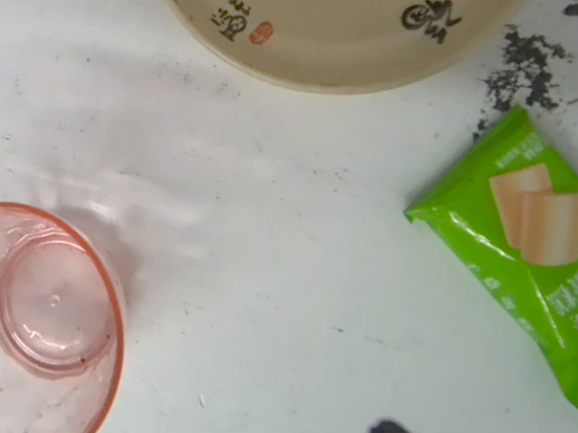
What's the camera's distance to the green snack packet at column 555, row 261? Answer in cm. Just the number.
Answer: 24.6
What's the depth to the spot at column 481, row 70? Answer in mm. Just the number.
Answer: 263
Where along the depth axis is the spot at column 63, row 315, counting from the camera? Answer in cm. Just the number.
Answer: 24.0
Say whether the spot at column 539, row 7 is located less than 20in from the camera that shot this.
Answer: Yes.
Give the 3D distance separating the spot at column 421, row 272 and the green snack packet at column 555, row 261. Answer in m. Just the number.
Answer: 0.040
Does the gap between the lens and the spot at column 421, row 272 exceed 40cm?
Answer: No.
